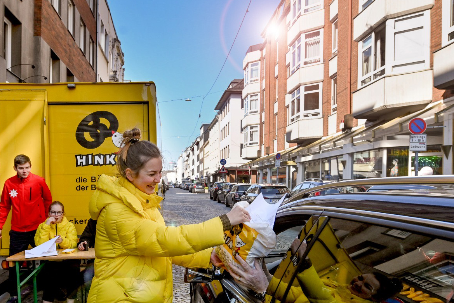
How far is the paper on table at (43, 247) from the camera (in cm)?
398.2
